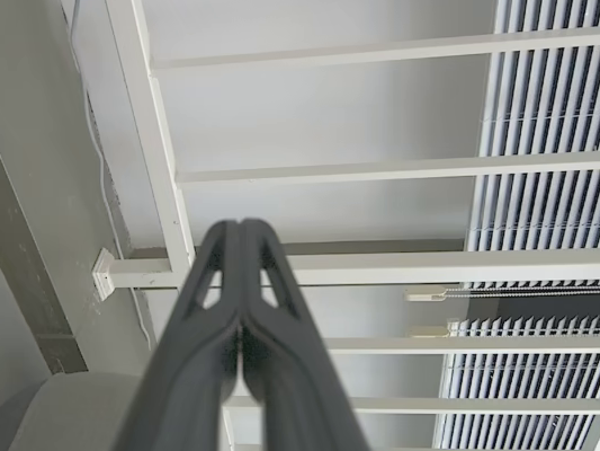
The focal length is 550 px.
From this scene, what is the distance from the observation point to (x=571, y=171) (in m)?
0.932

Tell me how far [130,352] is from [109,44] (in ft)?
2.070

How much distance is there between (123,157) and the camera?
1.070m

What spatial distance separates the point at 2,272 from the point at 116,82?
0.408 meters

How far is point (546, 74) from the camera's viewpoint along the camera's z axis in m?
0.835

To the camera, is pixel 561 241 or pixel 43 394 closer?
pixel 43 394

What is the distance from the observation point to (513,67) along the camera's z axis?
0.832m

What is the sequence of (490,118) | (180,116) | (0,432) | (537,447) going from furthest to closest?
(537,447) → (180,116) → (490,118) → (0,432)

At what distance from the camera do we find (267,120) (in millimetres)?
1072

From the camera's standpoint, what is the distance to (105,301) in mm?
1008

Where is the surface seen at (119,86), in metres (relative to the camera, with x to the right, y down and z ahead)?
(-0.337, -0.262, 0.988)

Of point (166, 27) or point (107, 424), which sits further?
point (166, 27)

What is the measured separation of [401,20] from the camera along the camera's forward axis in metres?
0.966

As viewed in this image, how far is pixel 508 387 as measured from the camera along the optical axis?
1.209m

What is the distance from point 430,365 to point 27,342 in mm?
835

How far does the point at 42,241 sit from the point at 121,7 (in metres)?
0.357

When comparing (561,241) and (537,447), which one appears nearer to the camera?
(561,241)

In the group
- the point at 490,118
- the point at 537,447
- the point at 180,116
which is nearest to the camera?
the point at 490,118

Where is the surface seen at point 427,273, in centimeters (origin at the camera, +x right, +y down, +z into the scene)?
(21.4, 8.1, 98.2)

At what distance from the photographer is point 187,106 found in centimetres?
105.1

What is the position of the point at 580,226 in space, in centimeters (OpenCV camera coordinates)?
(46.7, 0.0, 99.2)

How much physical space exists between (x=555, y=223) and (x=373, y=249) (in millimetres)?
369

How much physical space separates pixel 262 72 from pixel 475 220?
17.83 inches
